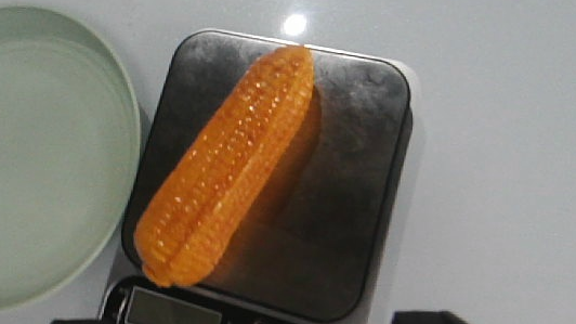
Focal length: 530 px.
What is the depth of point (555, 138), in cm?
30.0
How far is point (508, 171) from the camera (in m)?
0.302
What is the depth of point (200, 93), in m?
0.306
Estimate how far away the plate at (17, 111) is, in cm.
34.7
